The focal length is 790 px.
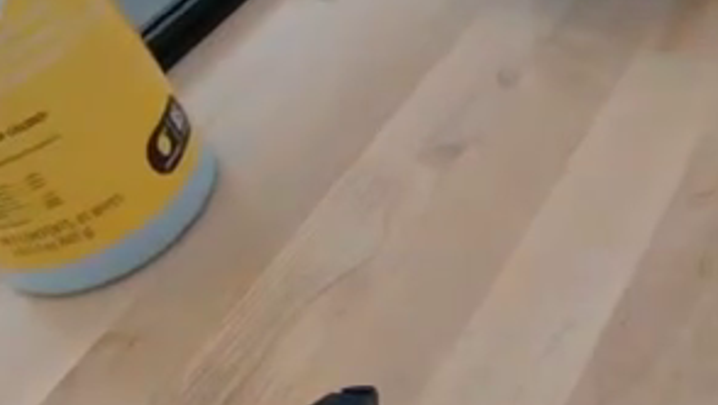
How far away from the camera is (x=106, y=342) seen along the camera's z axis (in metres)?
0.331

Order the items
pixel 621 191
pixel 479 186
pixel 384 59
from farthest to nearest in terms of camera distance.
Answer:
pixel 384 59
pixel 479 186
pixel 621 191

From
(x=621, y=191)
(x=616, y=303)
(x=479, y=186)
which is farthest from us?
(x=479, y=186)

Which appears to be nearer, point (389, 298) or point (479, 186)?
point (389, 298)

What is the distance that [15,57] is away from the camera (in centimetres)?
29.4

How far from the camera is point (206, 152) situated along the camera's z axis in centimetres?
37.8

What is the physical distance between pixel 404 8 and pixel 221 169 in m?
0.136

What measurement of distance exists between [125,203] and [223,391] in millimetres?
93

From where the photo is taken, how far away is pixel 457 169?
332 mm

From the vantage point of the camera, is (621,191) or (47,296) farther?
(47,296)

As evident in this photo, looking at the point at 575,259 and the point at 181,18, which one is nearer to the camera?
the point at 575,259

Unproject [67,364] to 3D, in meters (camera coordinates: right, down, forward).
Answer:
(-0.112, 0.064, 0.330)

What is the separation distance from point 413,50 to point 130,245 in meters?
0.166

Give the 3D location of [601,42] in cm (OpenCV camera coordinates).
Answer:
(11.3, -7.5, 36.1)

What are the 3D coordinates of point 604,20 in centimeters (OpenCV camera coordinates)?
(11.7, -8.7, 37.1)

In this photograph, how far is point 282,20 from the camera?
1.561 feet

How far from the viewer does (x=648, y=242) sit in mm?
268

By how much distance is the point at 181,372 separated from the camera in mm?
304

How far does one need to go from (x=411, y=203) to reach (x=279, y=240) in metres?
0.057

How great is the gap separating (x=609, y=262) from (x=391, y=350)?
0.082 meters

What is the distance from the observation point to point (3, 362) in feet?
1.130

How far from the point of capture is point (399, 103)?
0.379 meters

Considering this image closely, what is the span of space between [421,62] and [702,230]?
0.180 m
